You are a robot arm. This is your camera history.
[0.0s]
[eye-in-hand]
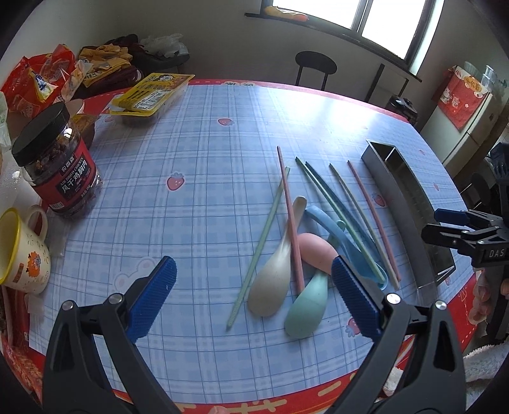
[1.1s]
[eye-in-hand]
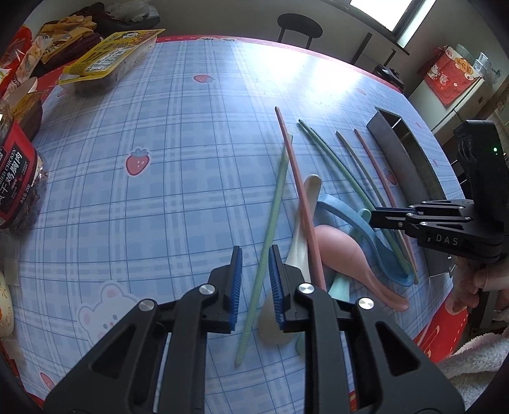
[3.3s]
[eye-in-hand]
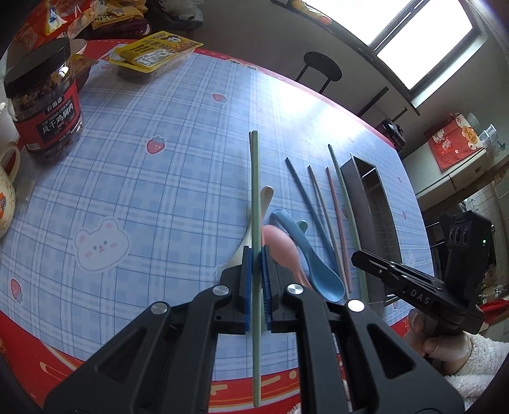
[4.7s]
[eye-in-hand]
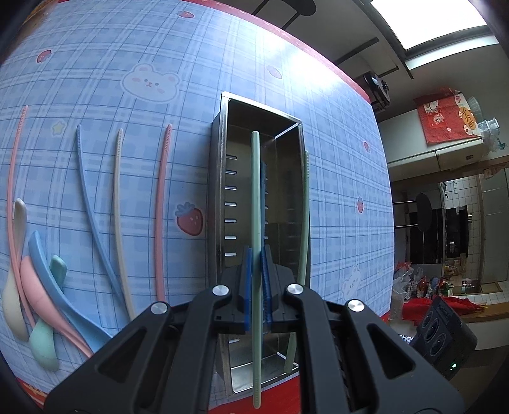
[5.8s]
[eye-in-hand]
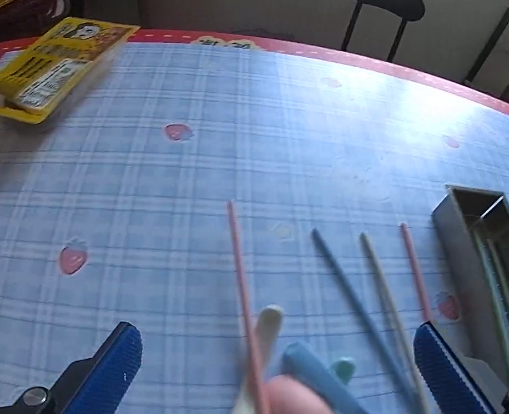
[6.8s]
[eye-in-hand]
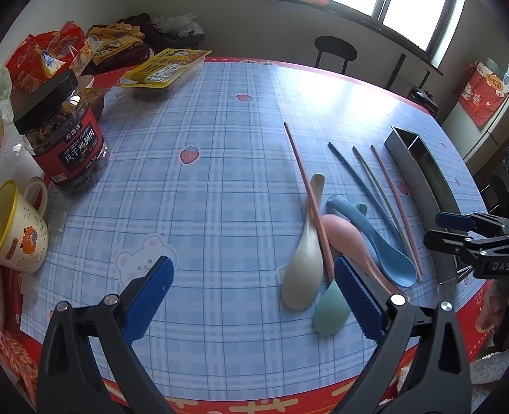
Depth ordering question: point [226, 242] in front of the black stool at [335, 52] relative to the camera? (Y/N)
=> Y.
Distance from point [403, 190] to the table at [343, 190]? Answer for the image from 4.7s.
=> The distance of the table at [343, 190] from point [403, 190] is about 222.3 centimetres.
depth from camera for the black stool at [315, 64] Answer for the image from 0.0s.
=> The picture puts the black stool at [315, 64] at a depth of 86.7 centimetres.
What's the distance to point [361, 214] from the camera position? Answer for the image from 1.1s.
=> The distance between the lens and point [361, 214] is 17.2 centimetres.
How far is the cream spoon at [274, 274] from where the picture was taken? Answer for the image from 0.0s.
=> The cream spoon at [274, 274] appears at a camera distance of 18.5 centimetres.
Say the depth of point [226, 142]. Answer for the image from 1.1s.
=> The depth of point [226, 142] is 18.8 centimetres.
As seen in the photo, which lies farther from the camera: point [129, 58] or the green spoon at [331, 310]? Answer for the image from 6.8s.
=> Comparing point [129, 58] with the green spoon at [331, 310], the object at greater depth is point [129, 58].
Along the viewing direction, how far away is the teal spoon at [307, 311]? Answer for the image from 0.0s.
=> From where the picture was taken, the teal spoon at [307, 311] is about 16.6 centimetres away.
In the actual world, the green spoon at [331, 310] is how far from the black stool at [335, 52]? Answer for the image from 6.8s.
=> The distance separating the green spoon at [331, 310] and the black stool at [335, 52] is roughly 118.7 centimetres.
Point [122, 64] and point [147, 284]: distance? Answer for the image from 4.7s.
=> The direct distance between point [122, 64] and point [147, 284] works out to 22.8 centimetres.
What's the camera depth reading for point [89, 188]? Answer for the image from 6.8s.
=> The depth of point [89, 188] is 19.4 centimetres.
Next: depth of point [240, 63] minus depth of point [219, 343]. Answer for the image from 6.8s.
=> The offset in depth of point [240, 63] relative to point [219, 343] is 25.9 centimetres.
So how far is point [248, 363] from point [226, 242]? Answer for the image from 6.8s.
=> Taking depth into account, point [248, 363] and point [226, 242] are 11.7 centimetres apart.
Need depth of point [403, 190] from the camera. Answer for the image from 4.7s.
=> Relative to the camera, point [403, 190] sits at a depth of 182.5 centimetres.
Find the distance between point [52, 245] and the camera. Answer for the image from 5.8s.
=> Relative to the camera, point [52, 245] sits at a depth of 24.1 centimetres.
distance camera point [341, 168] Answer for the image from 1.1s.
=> The picture puts point [341, 168] at a depth of 20.9 centimetres.
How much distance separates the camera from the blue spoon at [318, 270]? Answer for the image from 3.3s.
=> The blue spoon at [318, 270] has a depth from the camera of 23.2 centimetres.
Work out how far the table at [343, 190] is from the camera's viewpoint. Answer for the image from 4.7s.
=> The estimated depth of the table at [343, 190] from the camera is 29.8 centimetres.
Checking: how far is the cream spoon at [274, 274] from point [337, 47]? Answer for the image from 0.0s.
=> In the real scene, the cream spoon at [274, 274] and point [337, 47] are separated by 140.8 centimetres, point to point.
